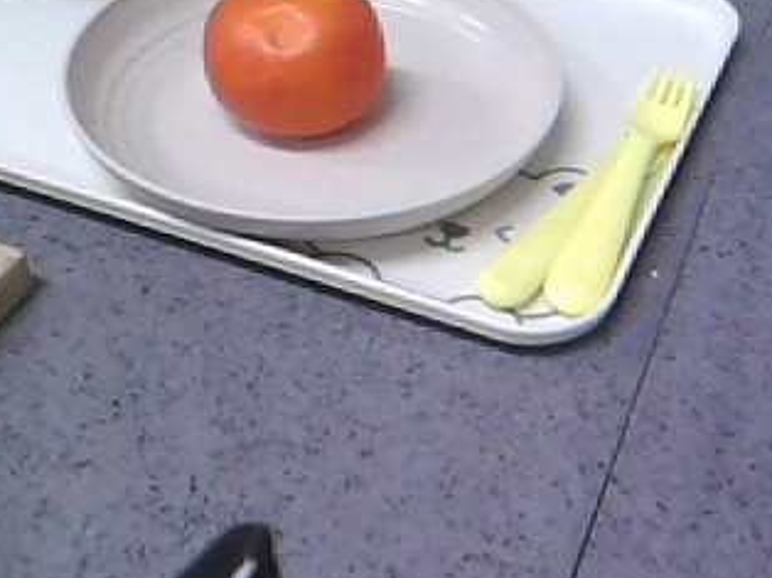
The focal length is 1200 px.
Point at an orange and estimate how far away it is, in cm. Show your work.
Pixel: (293, 38)
Opposite edges: (205, 52), (384, 52)
Size in pixels = 384 - 205 = 179 px
Actual size: about 6.8 cm
Distance from the camera = focal length * actual size / size in pixels = 1200 * 6.8 / 179 = 45.6 cm
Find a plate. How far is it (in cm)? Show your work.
Pixel: (468, 106)
Opposite edges: (67, 91), (561, 91)
Size in pixels = 561 - 67 = 494 px
Actual size: about 19.4 cm
Distance from the camera = focal length * actual size / size in pixels = 1200 * 19.4 / 494 = 47.1 cm
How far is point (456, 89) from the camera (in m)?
0.530
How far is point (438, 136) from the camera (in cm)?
50.1
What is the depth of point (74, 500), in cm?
35.5
